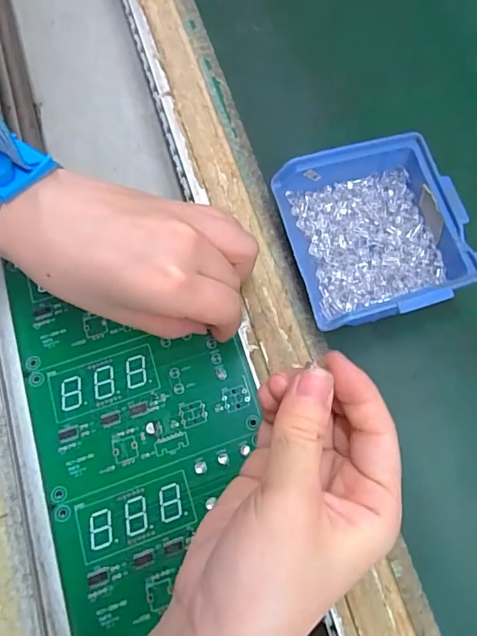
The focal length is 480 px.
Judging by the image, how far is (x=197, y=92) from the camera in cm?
34.5

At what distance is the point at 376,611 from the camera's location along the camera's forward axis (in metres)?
0.251

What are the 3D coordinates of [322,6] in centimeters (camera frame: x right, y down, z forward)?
(6.9, -25.1, 36.8)

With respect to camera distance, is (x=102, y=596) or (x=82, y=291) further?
(x=102, y=596)

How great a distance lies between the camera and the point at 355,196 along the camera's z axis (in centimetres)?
29.7

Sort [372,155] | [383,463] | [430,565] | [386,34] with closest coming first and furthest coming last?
[383,463], [430,565], [372,155], [386,34]

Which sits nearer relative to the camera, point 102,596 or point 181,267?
point 181,267

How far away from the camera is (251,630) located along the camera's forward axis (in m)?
0.171

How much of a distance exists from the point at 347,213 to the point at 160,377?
0.154 m

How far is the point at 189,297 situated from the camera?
0.739 ft

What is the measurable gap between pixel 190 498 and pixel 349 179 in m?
0.212

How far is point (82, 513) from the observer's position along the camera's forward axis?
28.4cm

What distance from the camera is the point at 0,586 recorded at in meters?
0.268

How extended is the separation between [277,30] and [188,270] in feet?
0.833

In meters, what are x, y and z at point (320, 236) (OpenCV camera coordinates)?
(0.053, -0.052, 0.293)

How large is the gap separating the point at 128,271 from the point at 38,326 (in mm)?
118

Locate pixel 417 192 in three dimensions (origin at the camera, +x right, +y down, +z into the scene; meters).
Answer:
(0.116, -0.081, 0.292)

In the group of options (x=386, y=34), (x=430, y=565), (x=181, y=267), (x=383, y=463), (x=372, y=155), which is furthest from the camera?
(x=386, y=34)

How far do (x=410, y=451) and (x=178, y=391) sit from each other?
0.142 metres

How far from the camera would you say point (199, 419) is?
294mm

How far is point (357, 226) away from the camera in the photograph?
0.976ft

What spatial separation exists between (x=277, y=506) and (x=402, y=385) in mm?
140

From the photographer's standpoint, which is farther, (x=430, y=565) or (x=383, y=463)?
(x=430, y=565)
